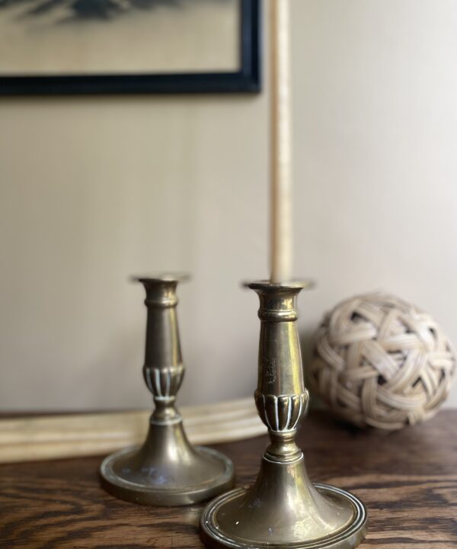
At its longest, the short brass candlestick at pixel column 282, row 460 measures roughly 0.19 m.
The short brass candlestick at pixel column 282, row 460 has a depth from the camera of 0.63 m.
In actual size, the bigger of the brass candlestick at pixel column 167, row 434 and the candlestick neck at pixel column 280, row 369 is the brass candlestick.
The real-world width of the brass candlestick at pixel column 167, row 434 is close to 0.10 m.
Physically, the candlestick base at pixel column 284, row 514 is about 0.12 m in length.
